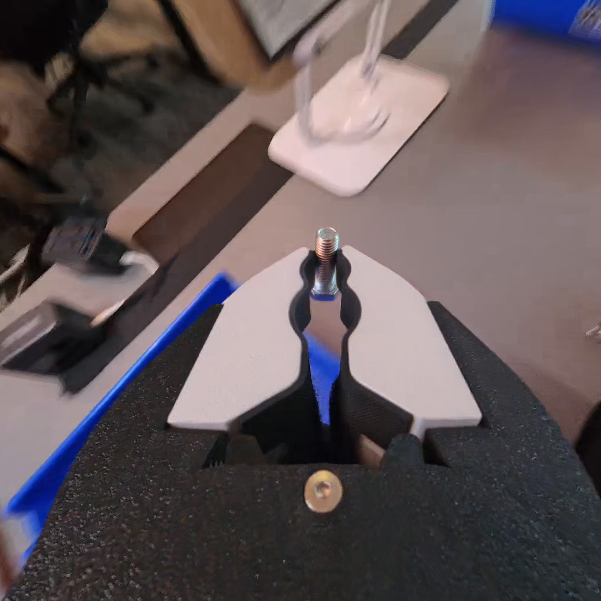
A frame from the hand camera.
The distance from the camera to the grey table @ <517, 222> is 315 mm.
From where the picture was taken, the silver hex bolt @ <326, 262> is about 132 mm away.
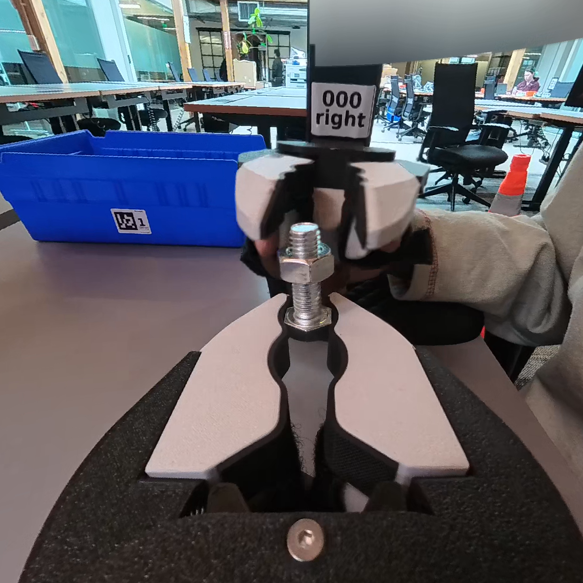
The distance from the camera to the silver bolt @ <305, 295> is 102 mm.
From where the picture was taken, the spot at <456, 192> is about 2713 mm away.
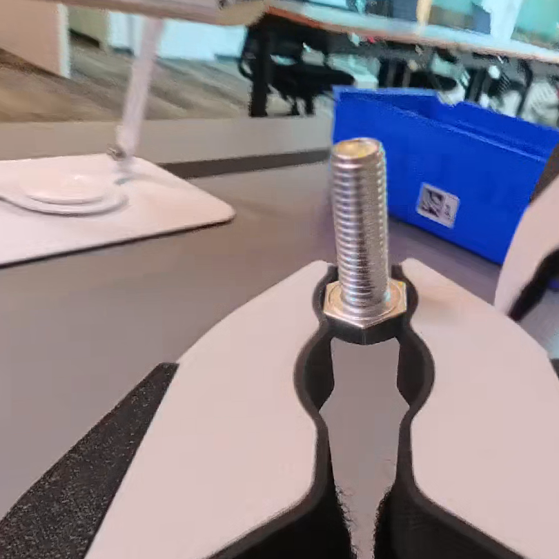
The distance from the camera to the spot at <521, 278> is 202 mm.
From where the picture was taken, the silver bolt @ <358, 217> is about 97 mm away.
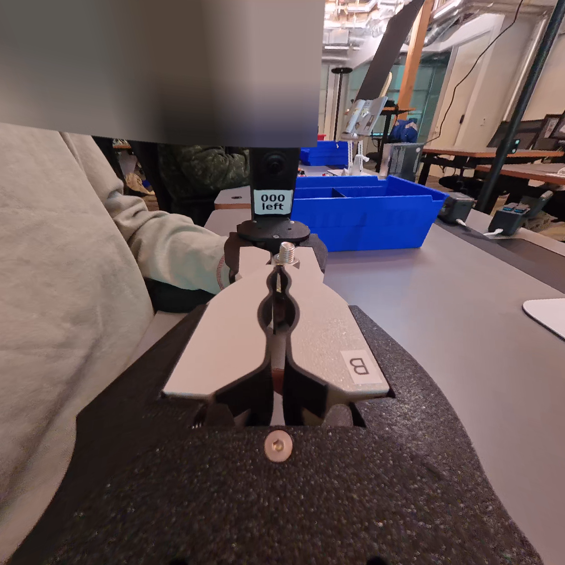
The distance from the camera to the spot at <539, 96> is 3880 mm.
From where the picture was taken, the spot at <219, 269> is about 276 mm away.
